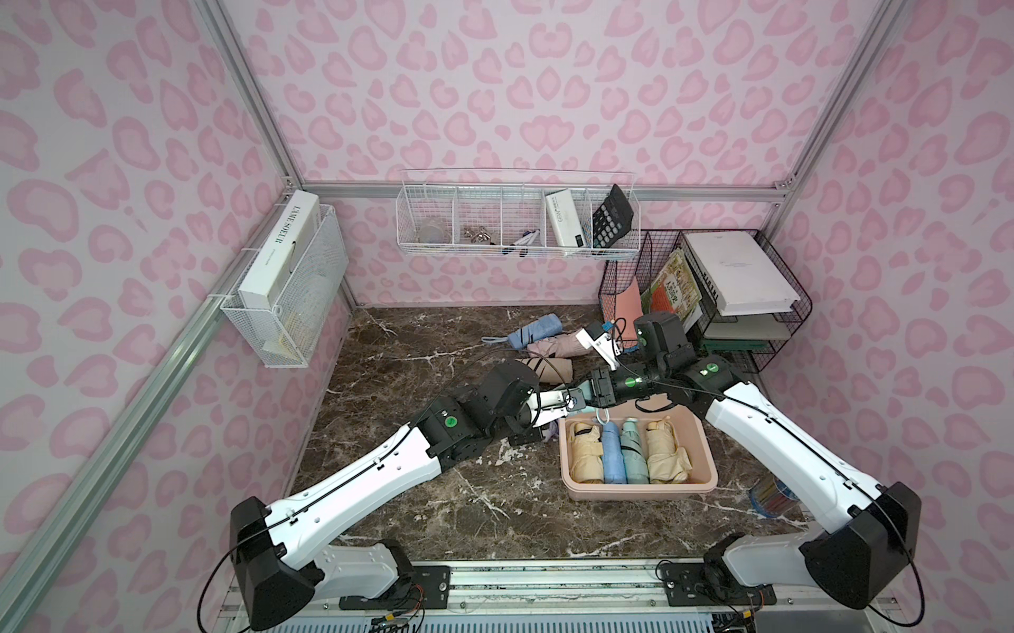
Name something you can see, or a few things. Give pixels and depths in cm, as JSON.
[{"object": "black wire desk organizer", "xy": [750, 342], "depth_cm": 99.2}, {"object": "black calculator", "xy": [611, 220], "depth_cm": 93.6}, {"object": "small white box", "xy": [564, 211], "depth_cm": 92.9}, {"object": "white paper stack", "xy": [742, 279], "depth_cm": 94.3}]
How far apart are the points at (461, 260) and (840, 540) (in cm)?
100.2
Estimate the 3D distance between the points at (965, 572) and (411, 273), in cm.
130.5
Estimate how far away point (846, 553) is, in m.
0.406
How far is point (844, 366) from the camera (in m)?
0.854
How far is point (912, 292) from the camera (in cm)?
70.7
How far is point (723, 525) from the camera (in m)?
0.824
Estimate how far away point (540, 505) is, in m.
0.849
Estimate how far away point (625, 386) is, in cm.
63.1
